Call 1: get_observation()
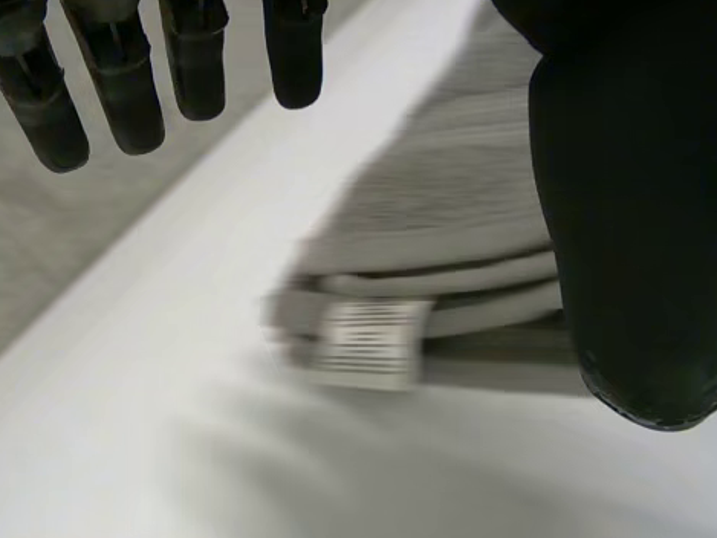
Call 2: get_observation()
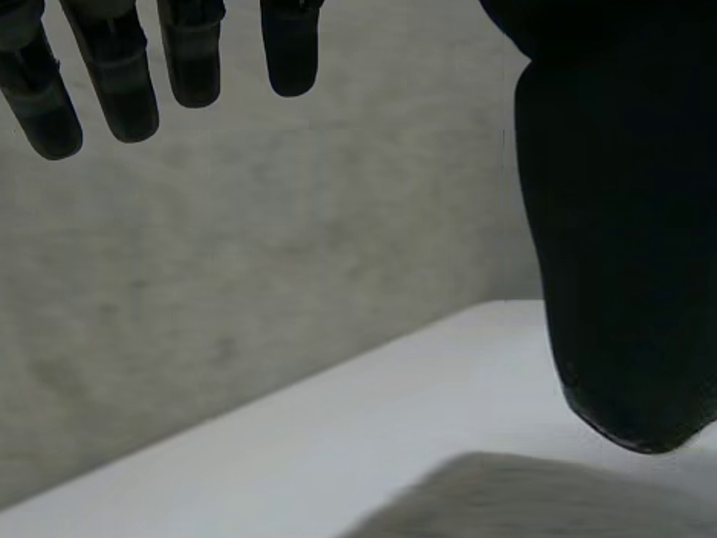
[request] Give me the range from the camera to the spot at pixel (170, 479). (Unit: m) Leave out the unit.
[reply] 0.523
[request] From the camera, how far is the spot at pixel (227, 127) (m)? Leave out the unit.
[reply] 0.682
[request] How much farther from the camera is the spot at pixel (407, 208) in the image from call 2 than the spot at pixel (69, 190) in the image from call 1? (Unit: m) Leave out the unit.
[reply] 0.241
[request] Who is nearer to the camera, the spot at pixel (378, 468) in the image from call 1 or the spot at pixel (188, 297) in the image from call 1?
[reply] spot at pixel (378, 468) in the image from call 1
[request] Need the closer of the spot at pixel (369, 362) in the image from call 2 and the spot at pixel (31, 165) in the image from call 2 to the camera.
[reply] spot at pixel (31, 165) in the image from call 2
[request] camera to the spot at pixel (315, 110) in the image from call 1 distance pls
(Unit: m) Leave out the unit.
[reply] 0.622
